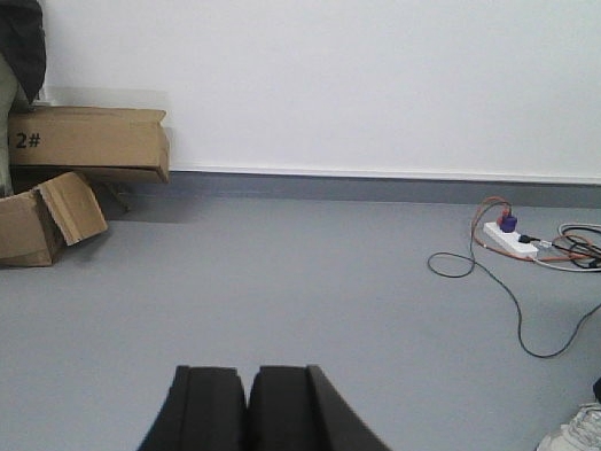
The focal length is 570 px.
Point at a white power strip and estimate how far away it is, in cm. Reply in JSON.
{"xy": [508, 241], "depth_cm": 199.7}
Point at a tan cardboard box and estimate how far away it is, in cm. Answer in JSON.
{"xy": [106, 144], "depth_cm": 190.0}
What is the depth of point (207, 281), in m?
1.79
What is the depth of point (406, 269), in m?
1.88
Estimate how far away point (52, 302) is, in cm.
168.6
